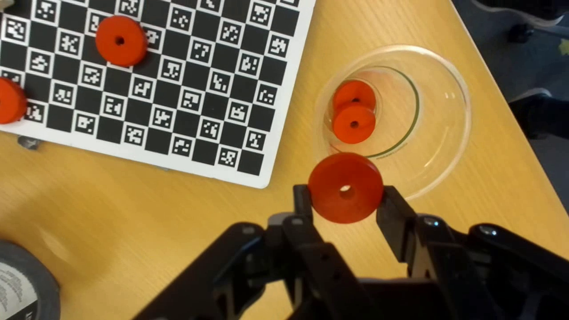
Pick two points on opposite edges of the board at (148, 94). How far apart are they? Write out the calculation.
Physical size ≈ 20.7 cm
Opposite edges: (34, 94), (291, 94)
Apparent size = 291 − 34 = 257 px
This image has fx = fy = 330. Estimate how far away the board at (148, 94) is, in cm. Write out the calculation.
Distance from the camera = focal length × physical size / apparent size = 330 × 20.7 / 257 = 26.6 cm
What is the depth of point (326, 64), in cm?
28.5
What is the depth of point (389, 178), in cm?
31.3
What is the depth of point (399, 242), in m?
0.137
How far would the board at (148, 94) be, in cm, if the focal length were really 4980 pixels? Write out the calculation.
Distance from the camera = focal length × physical size / apparent size = 4980 × 20.7 / 257 = 401.1 cm
